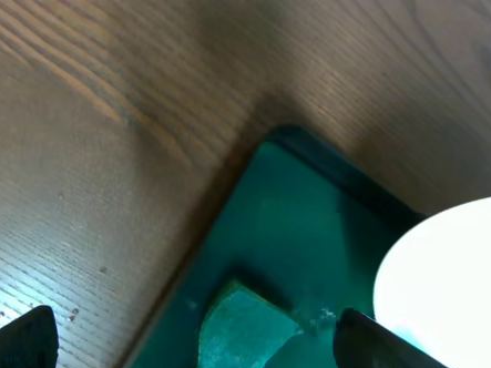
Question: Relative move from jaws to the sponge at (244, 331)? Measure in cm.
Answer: right by 3.6 cm / down by 13.2 cm / forward by 12.5 cm

